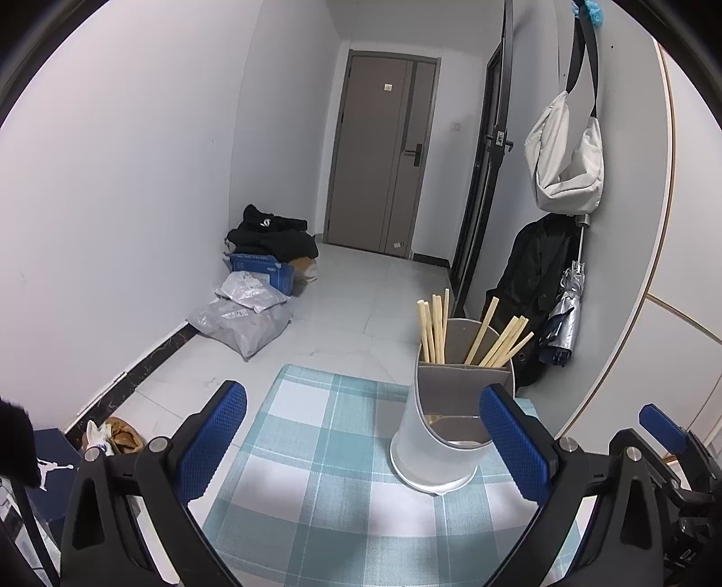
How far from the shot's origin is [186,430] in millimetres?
68

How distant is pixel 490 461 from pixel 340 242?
258.0cm

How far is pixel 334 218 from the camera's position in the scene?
2.62 metres

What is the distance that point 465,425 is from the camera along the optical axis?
0.24 m

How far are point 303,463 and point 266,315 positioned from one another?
95.0 centimetres

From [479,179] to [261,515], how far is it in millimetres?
2393

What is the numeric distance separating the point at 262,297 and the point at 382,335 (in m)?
0.60

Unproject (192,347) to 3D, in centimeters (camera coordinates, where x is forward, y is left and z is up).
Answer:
(103.7, 72.2, -16.9)

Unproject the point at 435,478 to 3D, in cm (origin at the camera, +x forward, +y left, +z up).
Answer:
(25.3, -8.1, -18.4)

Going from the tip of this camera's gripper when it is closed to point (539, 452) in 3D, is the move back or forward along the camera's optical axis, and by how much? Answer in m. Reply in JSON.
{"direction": "back", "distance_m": 0.071}

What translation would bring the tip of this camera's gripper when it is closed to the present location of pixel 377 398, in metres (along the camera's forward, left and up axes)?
(0.281, -0.027, -0.102)

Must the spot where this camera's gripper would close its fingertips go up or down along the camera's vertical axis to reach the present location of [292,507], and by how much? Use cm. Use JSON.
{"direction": "down", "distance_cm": 17.5}

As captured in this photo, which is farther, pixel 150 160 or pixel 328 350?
pixel 328 350

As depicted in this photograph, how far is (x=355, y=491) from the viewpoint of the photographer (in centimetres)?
26.4

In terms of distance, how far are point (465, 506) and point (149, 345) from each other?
1.11 meters

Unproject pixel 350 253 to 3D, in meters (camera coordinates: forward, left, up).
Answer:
(2.543, 0.093, 0.509)

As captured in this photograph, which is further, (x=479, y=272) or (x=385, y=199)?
(x=385, y=199)

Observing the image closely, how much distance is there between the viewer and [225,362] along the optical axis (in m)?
1.01

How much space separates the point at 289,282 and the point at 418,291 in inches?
36.80

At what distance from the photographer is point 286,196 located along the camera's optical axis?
6.049ft

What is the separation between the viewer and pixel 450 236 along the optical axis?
246.3 cm

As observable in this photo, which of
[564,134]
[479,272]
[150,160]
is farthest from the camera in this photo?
[479,272]

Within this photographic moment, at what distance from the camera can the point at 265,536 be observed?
0.19 metres

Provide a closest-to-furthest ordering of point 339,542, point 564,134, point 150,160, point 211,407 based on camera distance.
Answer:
point 211,407, point 339,542, point 564,134, point 150,160

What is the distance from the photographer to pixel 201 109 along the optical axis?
0.75 m

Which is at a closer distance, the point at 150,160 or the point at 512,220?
the point at 150,160

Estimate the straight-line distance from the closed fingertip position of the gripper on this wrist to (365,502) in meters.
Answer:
0.22
